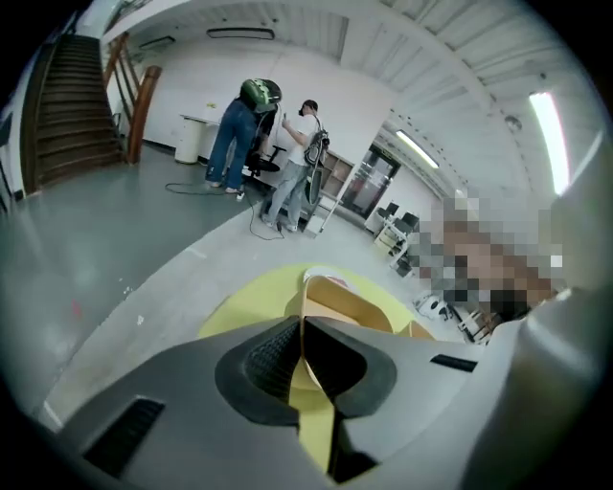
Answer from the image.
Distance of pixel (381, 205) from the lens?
177.7 in

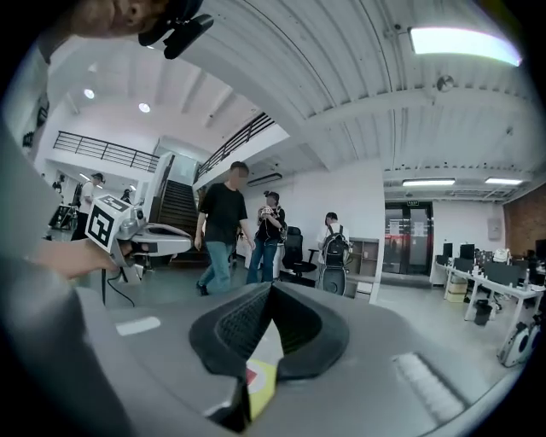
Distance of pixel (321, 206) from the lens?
100.2 in

